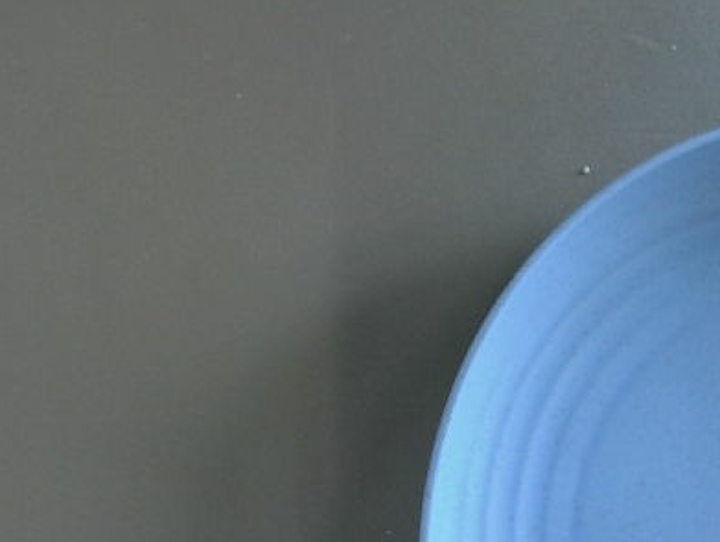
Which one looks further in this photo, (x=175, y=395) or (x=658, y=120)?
(x=658, y=120)

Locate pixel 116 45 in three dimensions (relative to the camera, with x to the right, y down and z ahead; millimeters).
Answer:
(-68, -64, 235)

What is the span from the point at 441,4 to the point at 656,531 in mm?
155

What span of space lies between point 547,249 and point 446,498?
2.59 inches

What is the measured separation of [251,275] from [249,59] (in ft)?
0.201

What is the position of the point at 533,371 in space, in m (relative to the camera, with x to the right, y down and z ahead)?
(0.045, 0.026, 0.227)

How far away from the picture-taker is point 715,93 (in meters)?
0.253

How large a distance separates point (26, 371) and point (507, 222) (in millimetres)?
137

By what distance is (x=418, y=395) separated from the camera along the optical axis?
235 mm

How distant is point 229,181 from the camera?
235mm

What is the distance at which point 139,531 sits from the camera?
223 millimetres

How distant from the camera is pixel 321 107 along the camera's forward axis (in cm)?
24.0

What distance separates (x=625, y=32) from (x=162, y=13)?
133mm

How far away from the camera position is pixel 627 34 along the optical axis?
9.91 inches

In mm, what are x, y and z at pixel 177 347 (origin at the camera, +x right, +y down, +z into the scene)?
(-49, 21, 229)

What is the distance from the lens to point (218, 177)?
0.235 metres

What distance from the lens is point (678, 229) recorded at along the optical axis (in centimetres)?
23.4

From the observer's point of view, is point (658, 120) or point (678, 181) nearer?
point (678, 181)

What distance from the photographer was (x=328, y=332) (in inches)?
9.20
